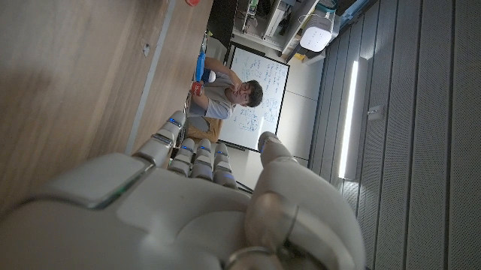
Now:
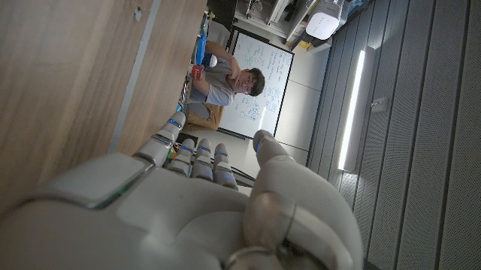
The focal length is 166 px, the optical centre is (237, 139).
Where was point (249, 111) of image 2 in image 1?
[248, 122]
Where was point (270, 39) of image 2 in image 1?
[266, 52]
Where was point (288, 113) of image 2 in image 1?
[286, 123]
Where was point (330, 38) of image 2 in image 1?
[323, 50]
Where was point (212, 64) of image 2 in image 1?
[211, 80]
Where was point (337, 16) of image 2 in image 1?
[330, 30]
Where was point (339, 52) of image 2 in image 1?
[333, 63]
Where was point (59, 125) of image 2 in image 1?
[75, 163]
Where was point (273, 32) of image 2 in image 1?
[269, 46]
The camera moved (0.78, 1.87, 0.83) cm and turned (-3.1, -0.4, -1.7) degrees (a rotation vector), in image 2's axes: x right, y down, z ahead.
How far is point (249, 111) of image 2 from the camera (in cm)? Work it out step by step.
In image 1: (248, 122)
Lens distortion: small
Corrected for the turn = (248, 122) rotated by (3.1, 0.4, 1.7) degrees = (250, 113)
Shift in y = 113 - 111 = 2 px, too small to triangulate
Depth: about 206.5 cm
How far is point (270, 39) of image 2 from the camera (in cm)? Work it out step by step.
In image 1: (266, 52)
Lens distortion: small, but non-square pixels can throw off triangulation
Depth: about 232.9 cm
